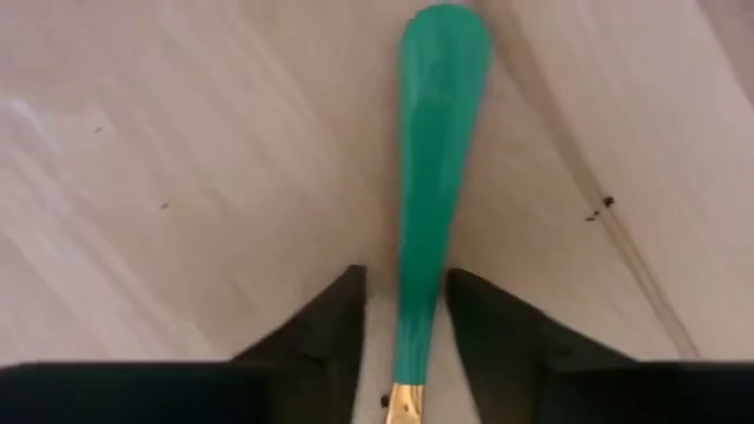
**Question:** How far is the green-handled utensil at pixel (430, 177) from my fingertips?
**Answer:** 1.7 in

